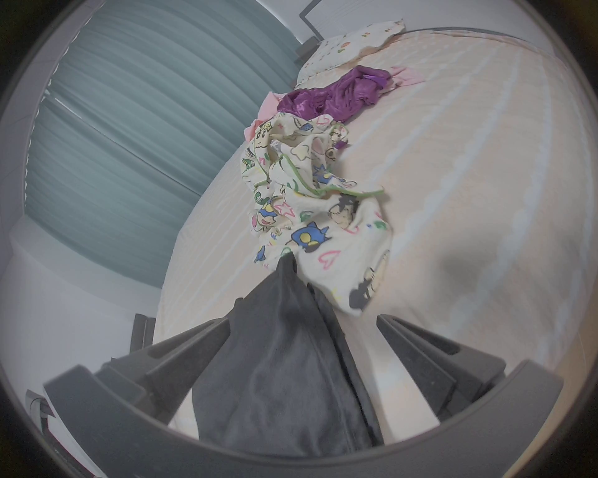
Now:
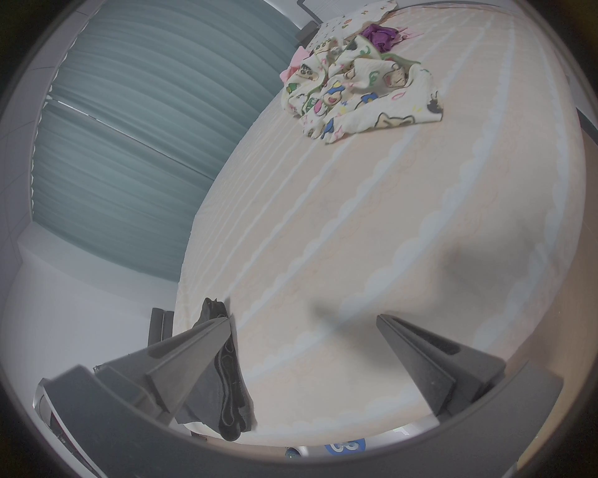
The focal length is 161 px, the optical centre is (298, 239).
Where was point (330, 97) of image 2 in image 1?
[263, 219]
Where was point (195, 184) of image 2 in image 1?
[182, 198]
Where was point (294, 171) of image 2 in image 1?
[238, 273]
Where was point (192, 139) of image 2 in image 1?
[181, 154]
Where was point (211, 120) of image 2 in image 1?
[201, 136]
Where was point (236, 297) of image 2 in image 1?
hidden
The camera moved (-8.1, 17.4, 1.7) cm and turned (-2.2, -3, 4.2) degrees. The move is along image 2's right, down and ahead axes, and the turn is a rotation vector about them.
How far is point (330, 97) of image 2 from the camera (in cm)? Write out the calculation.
Same point in image 1: (263, 219)
Lens distortion: too large to triangulate
Depth ≈ 18.3 cm
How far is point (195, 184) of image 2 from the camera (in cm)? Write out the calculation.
Same point in image 1: (182, 198)
Lens distortion: too large to triangulate
Depth ≈ 140.0 cm
